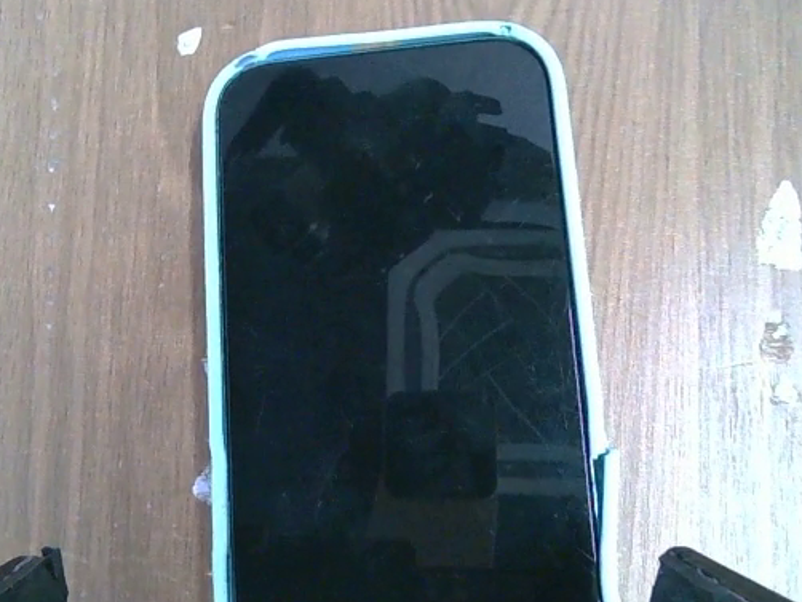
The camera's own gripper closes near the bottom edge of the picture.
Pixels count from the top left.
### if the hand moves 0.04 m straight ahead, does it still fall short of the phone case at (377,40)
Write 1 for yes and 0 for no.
1

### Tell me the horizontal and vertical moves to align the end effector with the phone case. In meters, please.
0.005 m right and 0.078 m up, roughly.

